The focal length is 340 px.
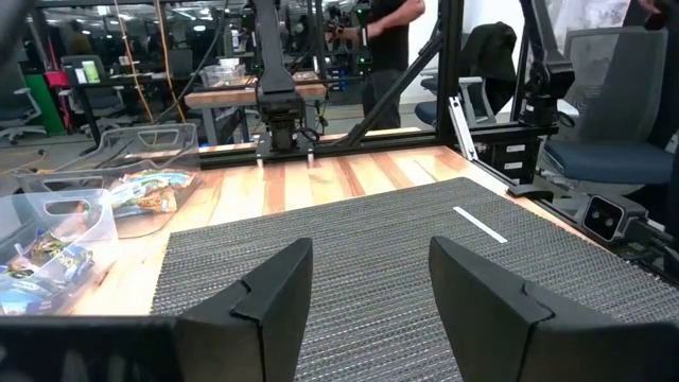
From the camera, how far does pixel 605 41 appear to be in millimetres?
1706

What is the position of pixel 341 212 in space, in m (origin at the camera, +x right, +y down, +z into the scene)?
(-0.002, 0.028, 0.512)

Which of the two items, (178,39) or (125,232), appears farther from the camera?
(178,39)

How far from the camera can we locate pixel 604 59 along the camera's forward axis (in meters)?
1.715

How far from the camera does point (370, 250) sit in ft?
1.374

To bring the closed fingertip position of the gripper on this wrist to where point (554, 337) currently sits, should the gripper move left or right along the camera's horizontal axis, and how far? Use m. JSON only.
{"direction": "right", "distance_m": 0.023}

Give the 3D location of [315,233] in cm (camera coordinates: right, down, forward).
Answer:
(-3.5, 5.3, 46.0)

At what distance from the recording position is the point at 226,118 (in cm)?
224.8

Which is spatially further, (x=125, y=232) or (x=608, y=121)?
(x=608, y=121)

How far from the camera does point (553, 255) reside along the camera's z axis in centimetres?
39.1

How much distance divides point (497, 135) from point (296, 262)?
0.815m

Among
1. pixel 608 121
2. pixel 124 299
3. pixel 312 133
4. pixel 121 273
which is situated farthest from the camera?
pixel 608 121

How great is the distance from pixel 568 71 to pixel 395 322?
0.721 m

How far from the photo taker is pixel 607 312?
30.7cm

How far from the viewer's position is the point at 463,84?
787 millimetres

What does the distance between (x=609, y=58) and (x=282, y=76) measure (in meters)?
1.854

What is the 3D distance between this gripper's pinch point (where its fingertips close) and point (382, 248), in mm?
317

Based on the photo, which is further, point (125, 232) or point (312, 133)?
point (312, 133)

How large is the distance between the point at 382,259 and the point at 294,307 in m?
0.329

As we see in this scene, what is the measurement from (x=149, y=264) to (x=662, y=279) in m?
0.561

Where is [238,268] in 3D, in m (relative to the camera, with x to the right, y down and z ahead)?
(-0.121, 0.087, 0.398)

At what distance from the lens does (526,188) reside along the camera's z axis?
53.7 cm

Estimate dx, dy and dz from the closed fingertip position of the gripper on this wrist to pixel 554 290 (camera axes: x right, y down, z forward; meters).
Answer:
(0.200, 0.076, 0.228)

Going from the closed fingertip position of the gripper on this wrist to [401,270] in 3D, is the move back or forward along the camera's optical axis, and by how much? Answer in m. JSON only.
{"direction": "forward", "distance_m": 0.271}

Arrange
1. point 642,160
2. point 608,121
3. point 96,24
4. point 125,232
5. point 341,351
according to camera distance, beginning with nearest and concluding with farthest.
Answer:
point 341,351
point 125,232
point 642,160
point 608,121
point 96,24

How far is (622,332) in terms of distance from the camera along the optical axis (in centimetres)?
4.1

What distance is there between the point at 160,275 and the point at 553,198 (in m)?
0.553
